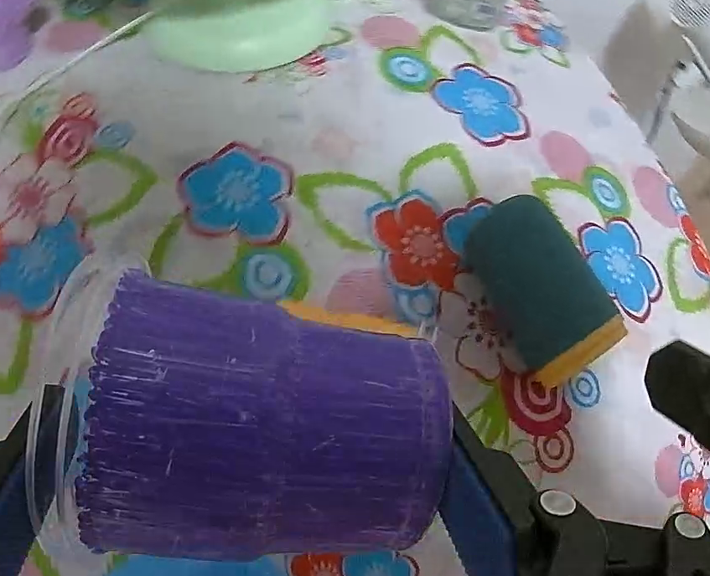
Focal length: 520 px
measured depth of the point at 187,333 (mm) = 88
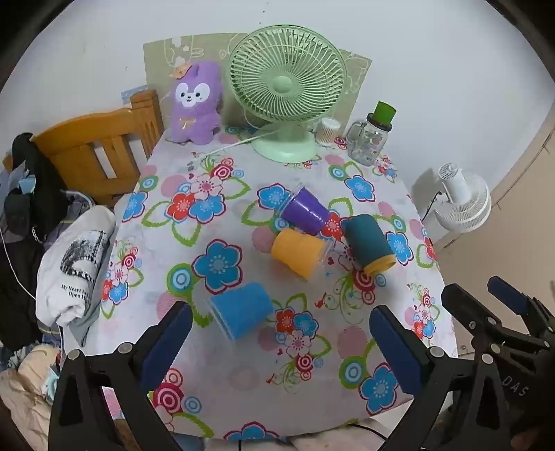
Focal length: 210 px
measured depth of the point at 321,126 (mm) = 520
